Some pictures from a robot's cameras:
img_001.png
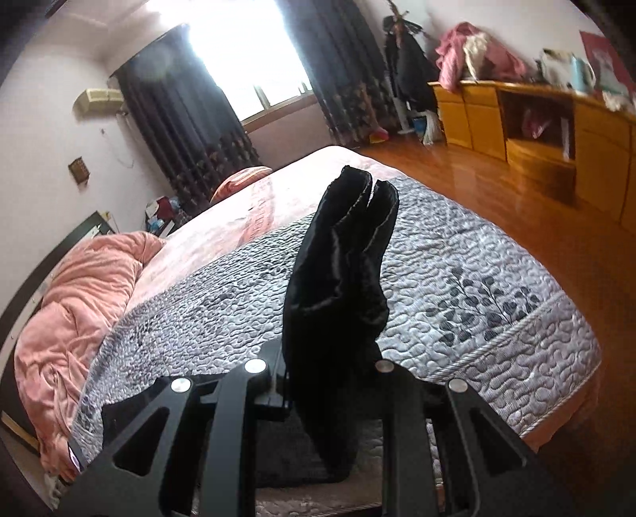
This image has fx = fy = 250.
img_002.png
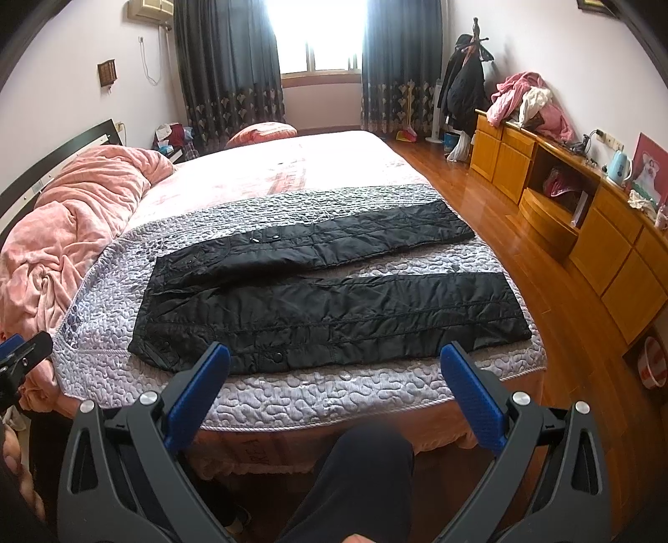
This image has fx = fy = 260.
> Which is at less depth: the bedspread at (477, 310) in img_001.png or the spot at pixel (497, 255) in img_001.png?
Depth-wise, of the bedspread at (477, 310) in img_001.png and the spot at pixel (497, 255) in img_001.png, the nearer is the bedspread at (477, 310) in img_001.png.
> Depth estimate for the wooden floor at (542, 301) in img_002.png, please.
The estimated depth of the wooden floor at (542, 301) in img_002.png from the camera is 3.5 ft.
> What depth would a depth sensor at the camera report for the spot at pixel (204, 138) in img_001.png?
Relative to the camera, the spot at pixel (204, 138) in img_001.png sits at a depth of 8.8 ft.
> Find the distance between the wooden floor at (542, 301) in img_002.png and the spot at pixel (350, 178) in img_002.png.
Taking depth into account, the wooden floor at (542, 301) in img_002.png and the spot at pixel (350, 178) in img_002.png are 4.0 ft apart.
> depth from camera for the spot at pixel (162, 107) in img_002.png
As far as I can tell, the spot at pixel (162, 107) in img_002.png is 6.5 ft from the camera.
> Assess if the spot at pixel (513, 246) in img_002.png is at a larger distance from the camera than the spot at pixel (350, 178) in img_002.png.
Yes
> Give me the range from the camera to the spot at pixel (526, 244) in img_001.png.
The estimated depth of the spot at pixel (526, 244) in img_001.png from the camera is 2.9 ft.
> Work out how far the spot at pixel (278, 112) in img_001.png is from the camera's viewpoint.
The photo places the spot at pixel (278, 112) in img_001.png at a depth of 9.2 ft.
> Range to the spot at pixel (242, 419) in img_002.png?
The camera is separated from the spot at pixel (242, 419) in img_002.png by 1.2 ft.
